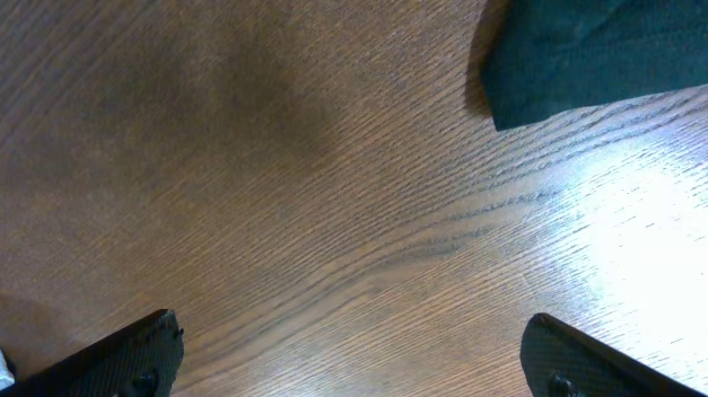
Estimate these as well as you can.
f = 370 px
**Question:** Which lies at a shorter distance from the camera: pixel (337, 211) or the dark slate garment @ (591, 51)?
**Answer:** the dark slate garment @ (591, 51)

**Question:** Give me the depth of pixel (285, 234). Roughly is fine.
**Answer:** ~7 inches

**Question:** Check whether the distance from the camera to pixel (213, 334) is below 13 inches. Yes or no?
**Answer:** yes

